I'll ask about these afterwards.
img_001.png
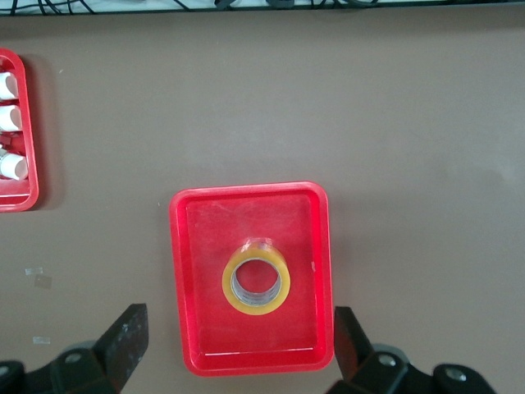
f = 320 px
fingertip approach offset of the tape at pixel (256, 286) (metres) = 0.40
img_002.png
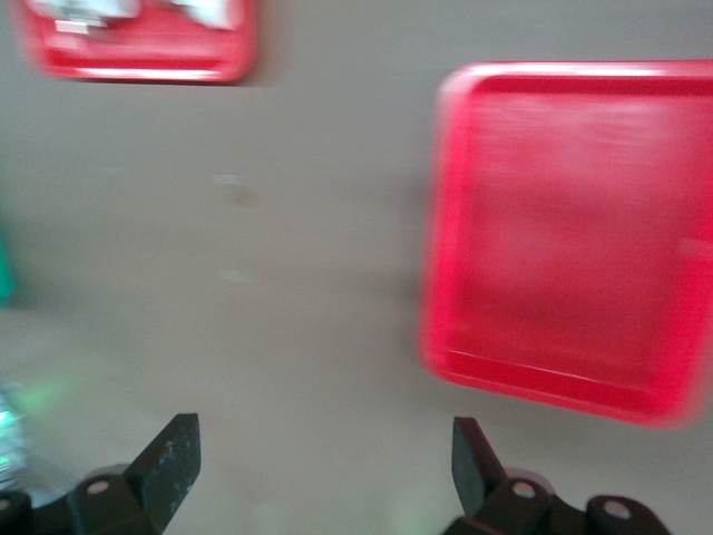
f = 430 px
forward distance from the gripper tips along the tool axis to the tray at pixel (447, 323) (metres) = 0.33
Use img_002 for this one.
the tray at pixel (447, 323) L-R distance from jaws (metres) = right: 0.11
